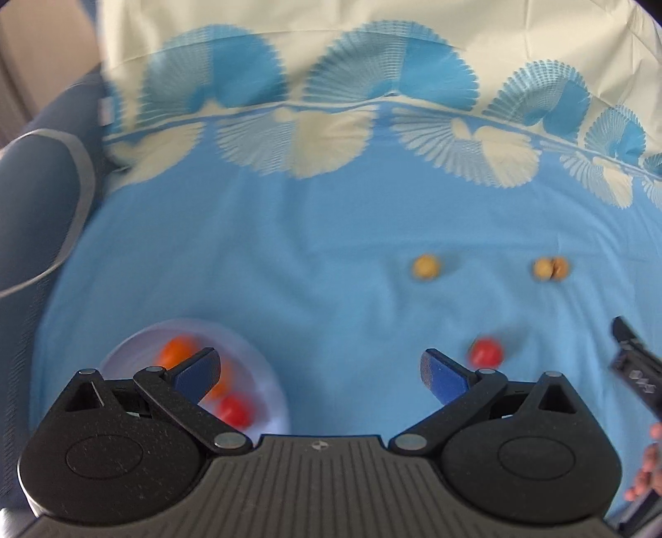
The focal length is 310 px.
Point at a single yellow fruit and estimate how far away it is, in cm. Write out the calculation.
Location: (425, 267)
Opposite edges: (426, 254), (426, 280)
Span in the image = 280 − 254 = 26 px
True span ≈ 2.6 cm
Depth = focal length × true span ÷ span in the image = 310 × 2.6 ÷ 26 = 31.0 cm
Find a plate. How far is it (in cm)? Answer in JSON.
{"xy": [271, 379], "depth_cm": 23.6}
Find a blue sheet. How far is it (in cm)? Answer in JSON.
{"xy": [290, 269], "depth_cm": 31.2}
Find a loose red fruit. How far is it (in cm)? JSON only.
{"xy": [485, 352], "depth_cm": 24.0}
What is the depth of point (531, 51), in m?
0.307
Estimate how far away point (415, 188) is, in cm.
36.4
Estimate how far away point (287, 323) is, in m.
0.283
